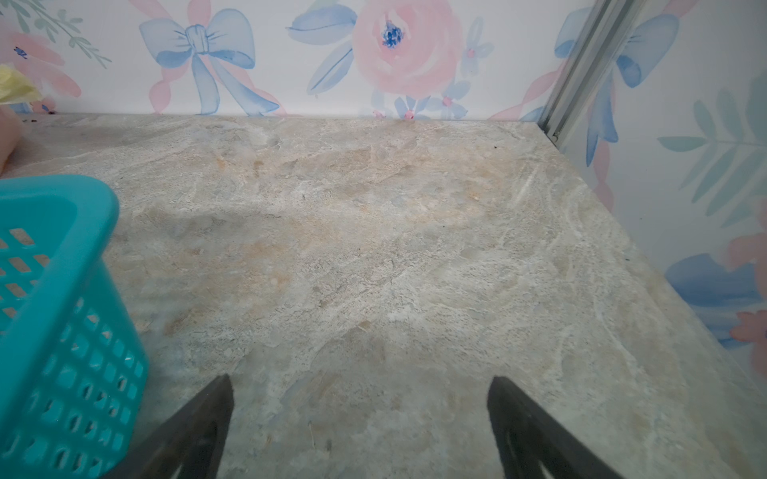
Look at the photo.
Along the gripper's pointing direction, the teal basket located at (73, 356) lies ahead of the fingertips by 1.2 centimeters.
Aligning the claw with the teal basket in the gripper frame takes 11.8 centimeters left and 0.1 centimeters up.
